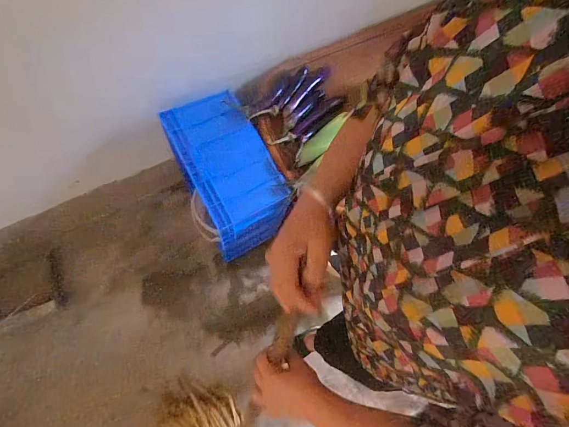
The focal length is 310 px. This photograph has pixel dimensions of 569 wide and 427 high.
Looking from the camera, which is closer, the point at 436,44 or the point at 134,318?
the point at 436,44

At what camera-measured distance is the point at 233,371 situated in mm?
1144

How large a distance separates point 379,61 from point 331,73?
189 millimetres

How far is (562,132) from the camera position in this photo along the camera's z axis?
0.16 metres

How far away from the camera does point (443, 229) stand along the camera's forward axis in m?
0.22

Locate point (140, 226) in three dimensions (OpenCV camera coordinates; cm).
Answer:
(-55.6, 5.2, 121.0)

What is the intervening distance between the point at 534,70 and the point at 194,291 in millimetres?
1217

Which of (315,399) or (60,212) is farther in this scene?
(60,212)

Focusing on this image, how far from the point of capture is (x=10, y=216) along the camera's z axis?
1014mm

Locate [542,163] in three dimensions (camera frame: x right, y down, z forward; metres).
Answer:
(0.138, -0.027, 0.167)

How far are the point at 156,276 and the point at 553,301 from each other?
123.7 cm

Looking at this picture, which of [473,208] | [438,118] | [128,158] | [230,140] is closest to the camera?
[473,208]

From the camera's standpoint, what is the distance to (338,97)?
3.203ft

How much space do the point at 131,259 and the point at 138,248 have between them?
0.155 feet

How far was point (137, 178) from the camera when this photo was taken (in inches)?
45.93

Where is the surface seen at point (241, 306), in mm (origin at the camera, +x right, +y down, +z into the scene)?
(-172, 366, 1240)

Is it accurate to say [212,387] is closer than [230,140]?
No

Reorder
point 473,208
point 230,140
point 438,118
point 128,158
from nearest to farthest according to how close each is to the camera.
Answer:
1. point 473,208
2. point 438,118
3. point 230,140
4. point 128,158

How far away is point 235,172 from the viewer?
863 mm

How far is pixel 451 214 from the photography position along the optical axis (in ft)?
0.71

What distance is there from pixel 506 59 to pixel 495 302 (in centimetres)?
15.2

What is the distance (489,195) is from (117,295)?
4.050ft

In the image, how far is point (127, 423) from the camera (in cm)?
103.9
